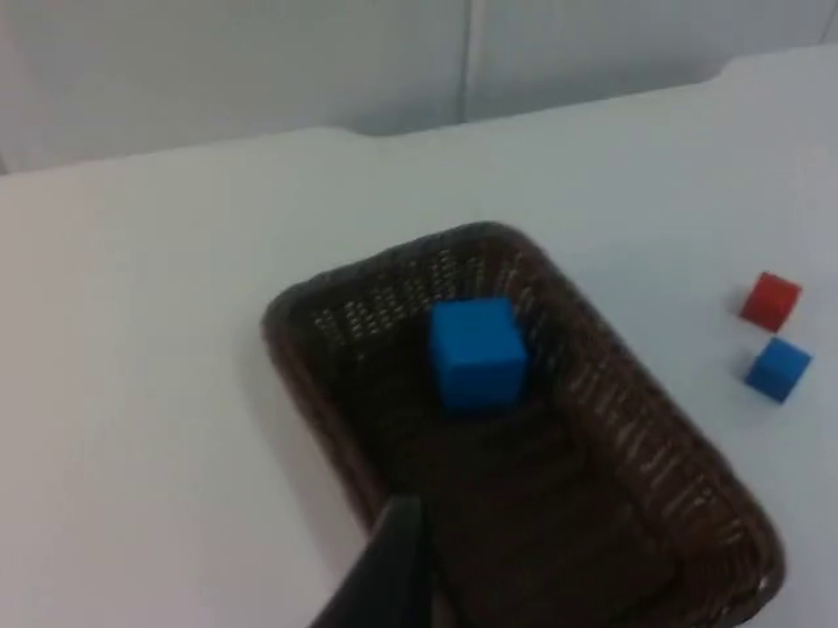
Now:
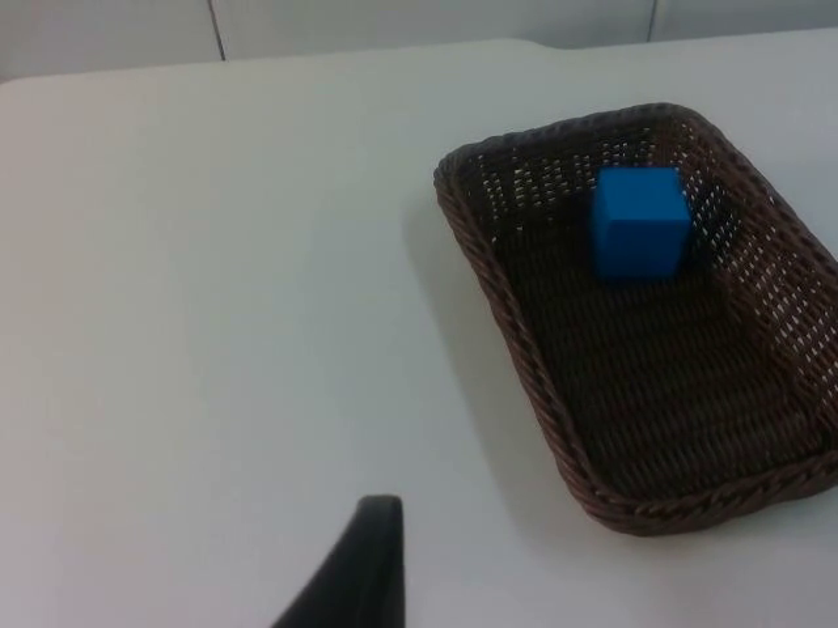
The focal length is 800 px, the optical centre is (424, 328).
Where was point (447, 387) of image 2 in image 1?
[302, 565]
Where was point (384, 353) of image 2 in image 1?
[229, 533]
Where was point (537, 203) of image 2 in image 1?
[374, 331]
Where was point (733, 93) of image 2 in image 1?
[549, 176]
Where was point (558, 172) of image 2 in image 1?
[391, 298]
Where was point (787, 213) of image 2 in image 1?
[618, 345]
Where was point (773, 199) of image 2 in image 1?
[602, 329]
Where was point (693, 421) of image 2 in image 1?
[554, 568]
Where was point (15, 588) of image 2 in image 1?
out of view
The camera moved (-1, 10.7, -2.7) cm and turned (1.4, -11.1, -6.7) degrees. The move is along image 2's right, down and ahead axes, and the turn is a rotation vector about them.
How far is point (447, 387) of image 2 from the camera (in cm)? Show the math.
Match in image 1: (302, 565)
Lens distortion: small
Without the rotation = (302, 565) rotated by (-1.4, 11.1, 6.7) degrees = (430, 576)
Disparity in y = 576 - 387 = 189 px
Pixels from centre = 576 - 328 = 248 px
Depth = (focal length * move down - pixels from centre * move ahead) / disparity = (800 * 10.7 - 248 * (-2.7)) / 189 = (8560 - (-669.6)) / 189 = 9229.6 / 189 = 48.8 cm
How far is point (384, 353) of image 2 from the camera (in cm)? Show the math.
Match in image 1: (229, 533)
Lens distortion: small
Without the rotation = (229, 533) rotated by (-1.4, 11.1, 6.7) degrees = (364, 533)
Disparity in y = 533 - 353 = 180 px
Pixels from centre = 533 - 328 = 205 px
Depth = (focal length * move down - pixels from centre * move ahead) / disparity = (800 * 10.7 - 205 * (-2.7)) / 180 = (8560 - (-553.5)) / 180 = 9113.5 / 180 = 50.6 cm
